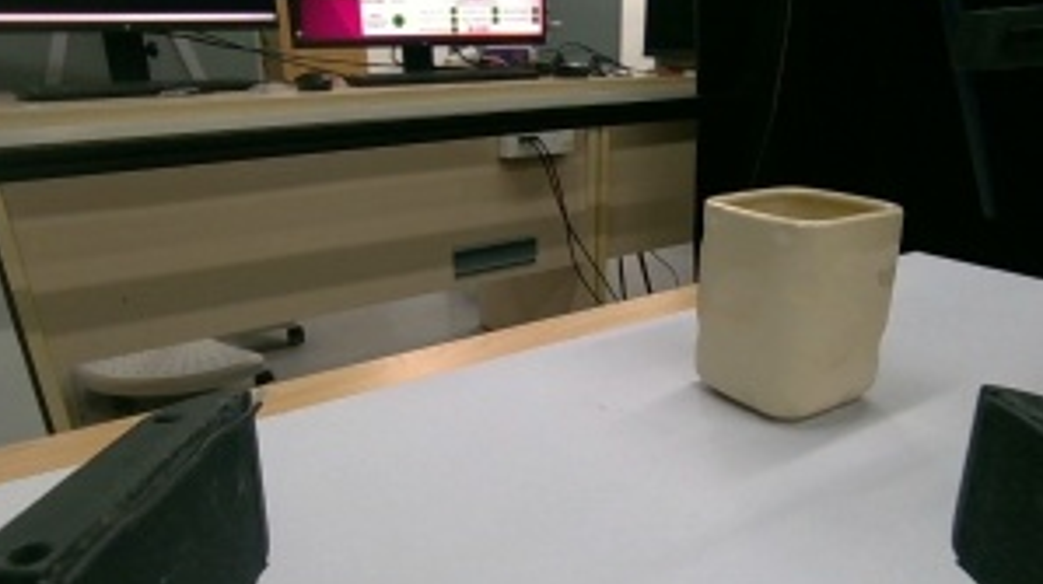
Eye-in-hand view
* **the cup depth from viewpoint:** 0.356 m
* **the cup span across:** 0.094 m
